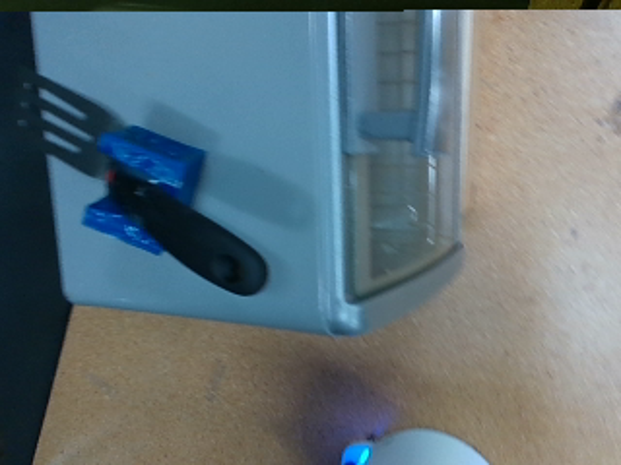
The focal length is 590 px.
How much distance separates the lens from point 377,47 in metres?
0.30

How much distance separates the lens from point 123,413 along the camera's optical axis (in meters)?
0.71

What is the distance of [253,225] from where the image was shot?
0.32 m

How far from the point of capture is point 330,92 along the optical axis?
28.8cm

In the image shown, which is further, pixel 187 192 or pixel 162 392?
pixel 162 392

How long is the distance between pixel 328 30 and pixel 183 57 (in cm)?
8.1

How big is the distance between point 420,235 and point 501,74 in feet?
0.58

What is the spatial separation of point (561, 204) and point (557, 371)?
144 mm

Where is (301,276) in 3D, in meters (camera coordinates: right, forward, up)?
(-0.010, 0.312, -0.023)

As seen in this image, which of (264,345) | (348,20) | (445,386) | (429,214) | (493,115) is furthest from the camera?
(264,345)

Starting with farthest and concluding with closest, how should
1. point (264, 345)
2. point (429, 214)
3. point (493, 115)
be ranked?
point (264, 345), point (493, 115), point (429, 214)

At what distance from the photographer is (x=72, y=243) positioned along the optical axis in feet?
1.19

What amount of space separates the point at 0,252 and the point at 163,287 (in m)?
0.32

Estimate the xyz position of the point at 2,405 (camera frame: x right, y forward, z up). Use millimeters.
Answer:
(-359, 676, -197)

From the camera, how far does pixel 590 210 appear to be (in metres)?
0.48

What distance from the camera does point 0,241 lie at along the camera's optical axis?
22.56 inches

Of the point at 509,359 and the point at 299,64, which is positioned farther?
the point at 509,359

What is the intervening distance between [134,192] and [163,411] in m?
0.47

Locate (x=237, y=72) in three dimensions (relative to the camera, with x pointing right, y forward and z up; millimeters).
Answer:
(-42, 303, 81)

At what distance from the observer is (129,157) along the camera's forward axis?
28.2 centimetres

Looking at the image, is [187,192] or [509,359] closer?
[187,192]

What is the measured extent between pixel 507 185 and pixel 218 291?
0.28m

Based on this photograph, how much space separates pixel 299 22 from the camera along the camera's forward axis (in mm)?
286
